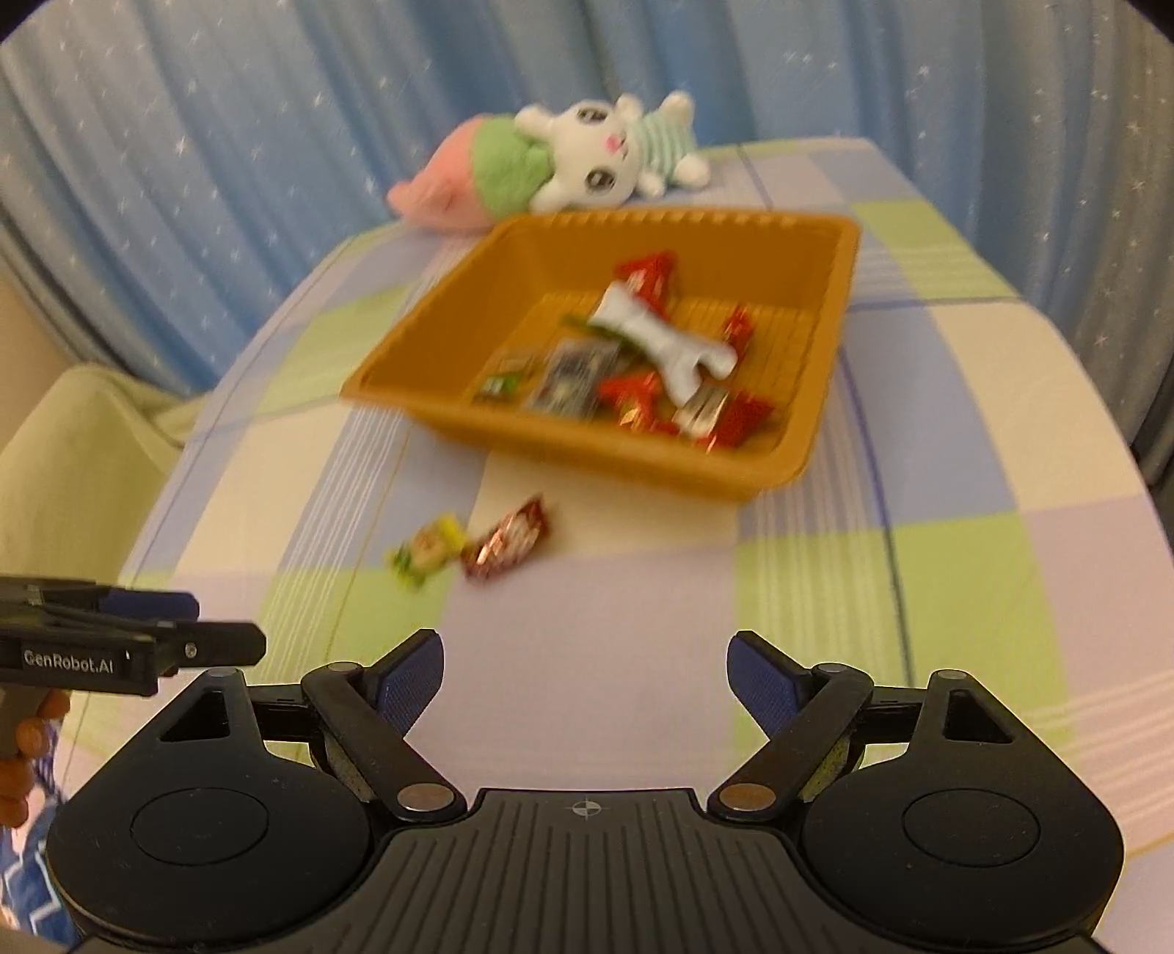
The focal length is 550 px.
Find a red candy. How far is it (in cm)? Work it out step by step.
Position in the image: (511, 541)
Opposite edges: (466, 576), (546, 514)
Apparent size = sqrt((546 - 466)**2 + (576 - 514)**2) = 101 px
True size ~ 5.2 cm
Depth = focal length * true size / apparent size = 550 * 5.2 / 101 = 28.3 cm
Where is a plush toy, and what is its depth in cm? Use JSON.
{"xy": [593, 153], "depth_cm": 46.3}
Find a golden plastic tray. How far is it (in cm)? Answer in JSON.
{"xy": [536, 269], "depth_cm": 41.0}
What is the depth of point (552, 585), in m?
0.267
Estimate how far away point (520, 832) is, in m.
0.051
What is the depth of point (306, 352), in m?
0.523
